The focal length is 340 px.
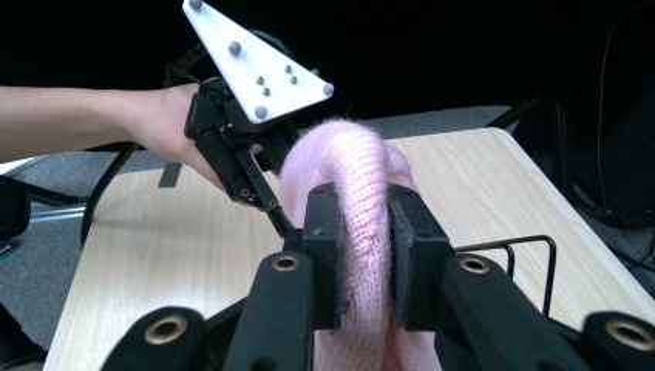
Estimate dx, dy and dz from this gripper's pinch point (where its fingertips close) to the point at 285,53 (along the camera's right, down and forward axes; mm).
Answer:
(-35, -90, 99)

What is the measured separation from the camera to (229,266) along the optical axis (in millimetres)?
370

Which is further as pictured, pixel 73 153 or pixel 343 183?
pixel 73 153

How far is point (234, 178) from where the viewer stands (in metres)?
0.23

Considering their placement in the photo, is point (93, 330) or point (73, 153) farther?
point (73, 153)

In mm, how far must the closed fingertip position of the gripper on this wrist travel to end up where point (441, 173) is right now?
391

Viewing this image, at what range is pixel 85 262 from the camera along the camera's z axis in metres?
0.37

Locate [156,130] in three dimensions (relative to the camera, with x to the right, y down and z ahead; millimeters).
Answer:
(-129, -42, 254)

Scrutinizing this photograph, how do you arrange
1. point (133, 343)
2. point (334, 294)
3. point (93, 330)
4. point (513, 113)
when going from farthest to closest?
point (513, 113), point (93, 330), point (334, 294), point (133, 343)

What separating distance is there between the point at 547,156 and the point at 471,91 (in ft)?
1.45

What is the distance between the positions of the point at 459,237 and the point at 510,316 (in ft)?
1.22

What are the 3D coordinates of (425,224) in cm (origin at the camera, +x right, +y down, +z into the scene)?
(2.3, 0.9, 8.0)

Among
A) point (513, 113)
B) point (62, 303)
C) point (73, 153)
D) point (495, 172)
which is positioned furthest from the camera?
point (73, 153)

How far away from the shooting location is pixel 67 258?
1146mm

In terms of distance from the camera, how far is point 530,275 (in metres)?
0.37

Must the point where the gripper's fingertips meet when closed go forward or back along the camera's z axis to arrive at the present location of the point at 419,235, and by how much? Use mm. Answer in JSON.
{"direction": "back", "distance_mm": 36}

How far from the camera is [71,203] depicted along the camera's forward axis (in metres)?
1.24

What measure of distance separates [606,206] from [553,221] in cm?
112.3

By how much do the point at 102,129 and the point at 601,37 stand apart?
1419 mm

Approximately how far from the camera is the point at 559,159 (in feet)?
4.27

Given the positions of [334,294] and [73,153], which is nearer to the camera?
[334,294]

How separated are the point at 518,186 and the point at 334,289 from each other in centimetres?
46.5

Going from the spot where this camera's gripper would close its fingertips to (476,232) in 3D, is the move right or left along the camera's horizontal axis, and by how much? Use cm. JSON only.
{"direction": "right", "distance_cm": 17.3}

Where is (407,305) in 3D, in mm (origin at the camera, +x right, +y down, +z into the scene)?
(19, 28, 78)

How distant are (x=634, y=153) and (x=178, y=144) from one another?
1.44 m

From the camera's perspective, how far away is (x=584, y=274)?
0.37m

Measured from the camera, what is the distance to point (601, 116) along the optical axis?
118.8 cm
